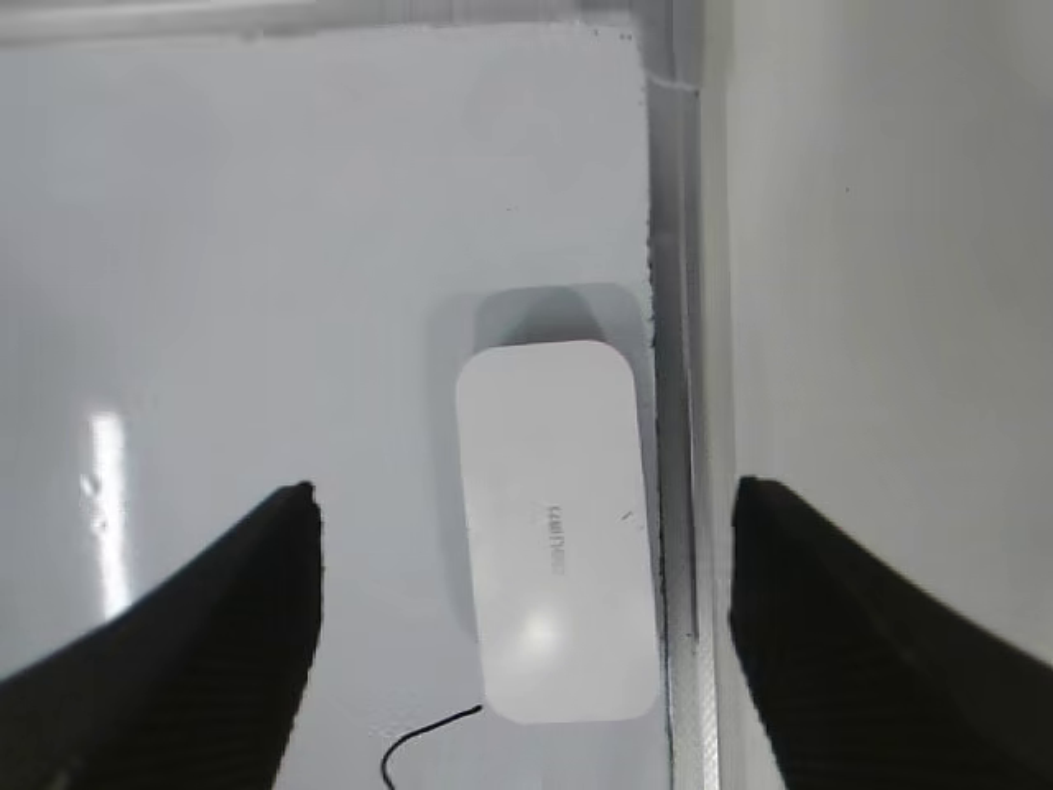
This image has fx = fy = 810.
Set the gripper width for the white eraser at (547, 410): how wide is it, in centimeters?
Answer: 6 cm or so.
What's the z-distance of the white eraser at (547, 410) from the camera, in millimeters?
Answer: 272 mm from the camera.
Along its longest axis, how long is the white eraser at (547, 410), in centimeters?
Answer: Best guess, 13 cm.
